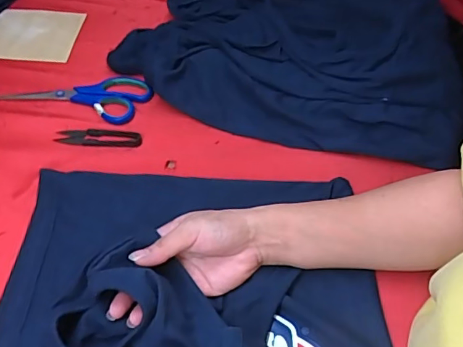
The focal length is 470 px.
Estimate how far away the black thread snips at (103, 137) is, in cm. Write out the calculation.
Edges: (56, 137), (142, 140)
Real size ≈ 10.1 cm
Apparent size = sqrt((142 - 56)^2 + (140 - 137)^2) = 86 px
Distance from the camera = focal length * real size / apparent size = 470 * 10.1 / 86 = 55.2 cm
